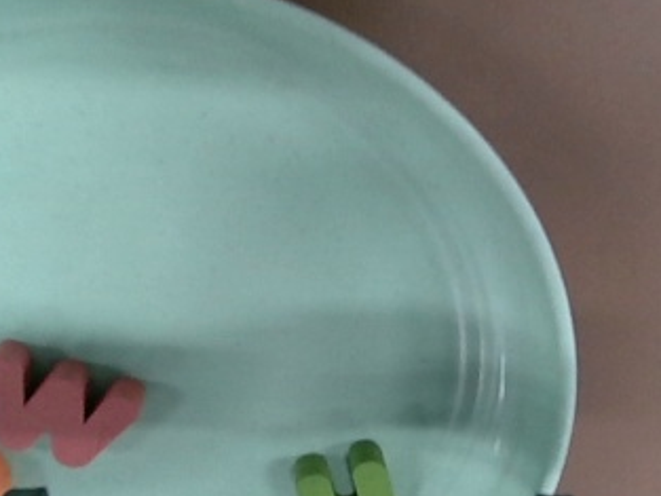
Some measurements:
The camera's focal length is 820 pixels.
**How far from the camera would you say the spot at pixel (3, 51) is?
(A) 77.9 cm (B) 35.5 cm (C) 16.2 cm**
C

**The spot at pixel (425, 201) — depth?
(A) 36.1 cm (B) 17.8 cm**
B

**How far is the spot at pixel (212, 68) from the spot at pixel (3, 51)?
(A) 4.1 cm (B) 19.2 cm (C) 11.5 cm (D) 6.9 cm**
A

